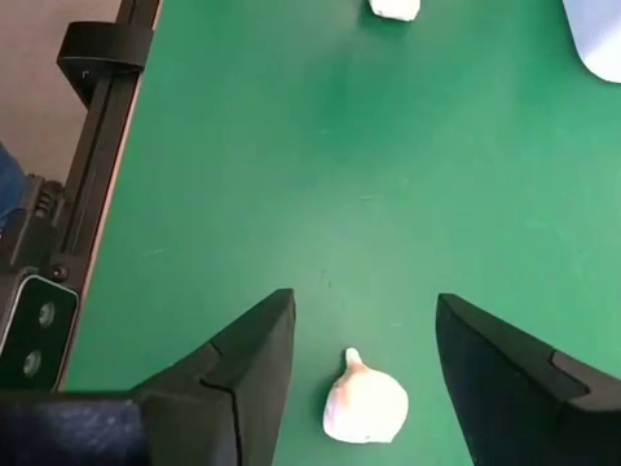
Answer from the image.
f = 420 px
The side of the gripper that the black frame rail is on is the left.
The distance from the fingertips to the bulb is 79 mm.
Only counting the approach direction, the black frame rail is forward of the fingertip plane by 132 mm.
The up/down move of the end effector in its own frame that lines it up with the black frame rail is 36 mm up.
